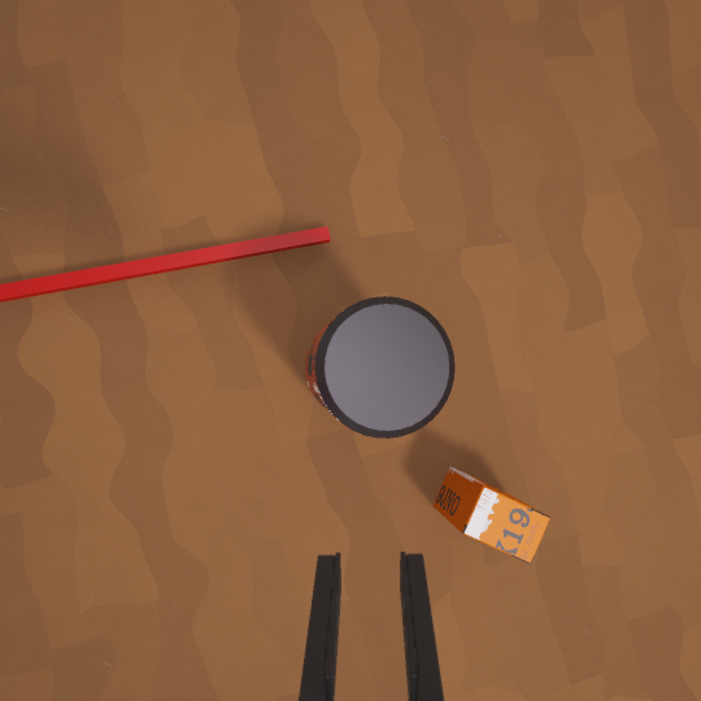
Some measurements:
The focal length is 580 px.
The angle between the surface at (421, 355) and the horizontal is 0°.
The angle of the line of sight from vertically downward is 7°.
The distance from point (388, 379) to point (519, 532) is 136 millimetres.
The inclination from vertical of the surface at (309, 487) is 90°.
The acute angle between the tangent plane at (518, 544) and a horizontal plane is 0°.
